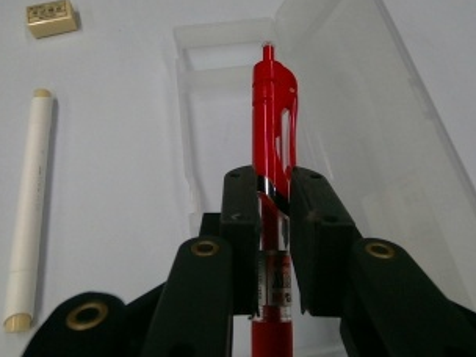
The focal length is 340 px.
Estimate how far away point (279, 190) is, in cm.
9.2
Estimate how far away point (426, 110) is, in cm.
13.0
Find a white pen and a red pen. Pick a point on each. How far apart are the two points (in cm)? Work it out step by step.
White pen: at (22, 281), depth ≈ 17.2 cm
Red pen: at (273, 86), depth ≈ 9.7 cm
Gap in the image plane ≈ 14.4 cm
Depth gap = 17.2 - 9.7 = 7.5 cm
Straight-line distance = sqrt(gap in the image plane^2 + depth gap^2) = sqrt(14.4^2 + 7.5^2) = 16.2 cm
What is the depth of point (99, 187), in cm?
20.6
